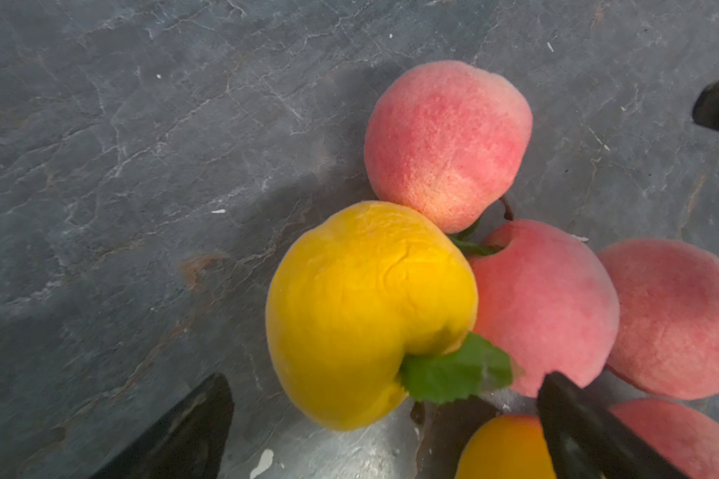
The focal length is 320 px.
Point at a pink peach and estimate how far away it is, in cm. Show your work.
Position in the image: (449, 128)
Edges: (375, 105), (515, 175)
Apparent size = √((515 − 375)² + (175 − 105)²) = 157 px
Physical size ≈ 6.6 cm
Depth = focal length × physical size / apparent size = 320 × 6.6 / 157 = 13.5 cm
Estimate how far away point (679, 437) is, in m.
0.145
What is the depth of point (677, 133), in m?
0.299
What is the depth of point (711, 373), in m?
0.152
